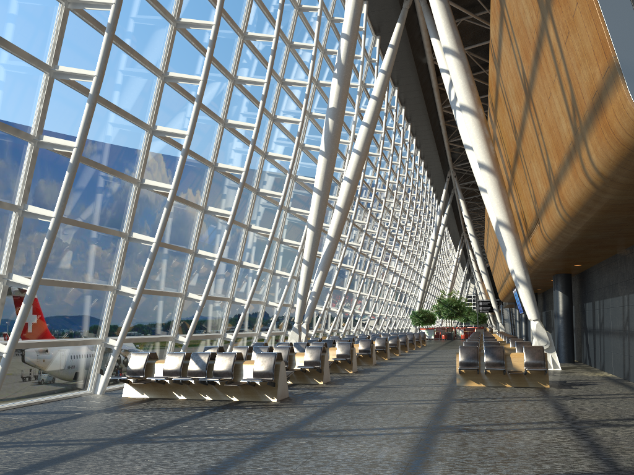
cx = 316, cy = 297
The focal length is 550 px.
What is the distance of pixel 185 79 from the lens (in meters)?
11.0

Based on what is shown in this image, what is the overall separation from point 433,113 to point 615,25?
3037 cm

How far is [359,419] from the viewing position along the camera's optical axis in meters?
7.90

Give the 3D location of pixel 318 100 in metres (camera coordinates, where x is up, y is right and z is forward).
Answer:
(7.03, 0.06, 19.54)

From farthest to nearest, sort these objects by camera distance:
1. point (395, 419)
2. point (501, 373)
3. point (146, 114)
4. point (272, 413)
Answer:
point (501, 373) → point (146, 114) → point (272, 413) → point (395, 419)

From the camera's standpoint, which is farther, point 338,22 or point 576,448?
point 338,22

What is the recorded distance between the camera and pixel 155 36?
10.7 metres

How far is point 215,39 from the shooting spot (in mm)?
10832

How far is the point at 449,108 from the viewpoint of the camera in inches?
1535

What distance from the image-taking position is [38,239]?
30.0 feet

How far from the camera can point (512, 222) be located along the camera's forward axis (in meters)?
15.6

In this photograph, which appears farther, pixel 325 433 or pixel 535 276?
pixel 535 276

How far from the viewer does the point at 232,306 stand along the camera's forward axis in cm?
1670

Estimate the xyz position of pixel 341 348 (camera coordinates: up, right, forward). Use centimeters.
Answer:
(-150, 71, 1577)

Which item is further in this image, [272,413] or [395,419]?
[272,413]

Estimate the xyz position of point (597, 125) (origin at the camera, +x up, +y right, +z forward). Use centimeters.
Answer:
(195, 319, 621)

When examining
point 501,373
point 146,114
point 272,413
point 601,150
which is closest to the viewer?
point 601,150

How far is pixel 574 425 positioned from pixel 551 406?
1739 millimetres

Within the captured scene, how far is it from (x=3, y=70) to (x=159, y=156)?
4.00 m

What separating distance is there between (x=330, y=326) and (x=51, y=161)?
20159 mm

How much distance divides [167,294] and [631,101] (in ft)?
34.2

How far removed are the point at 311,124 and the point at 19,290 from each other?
42.5 feet

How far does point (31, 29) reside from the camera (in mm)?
8148
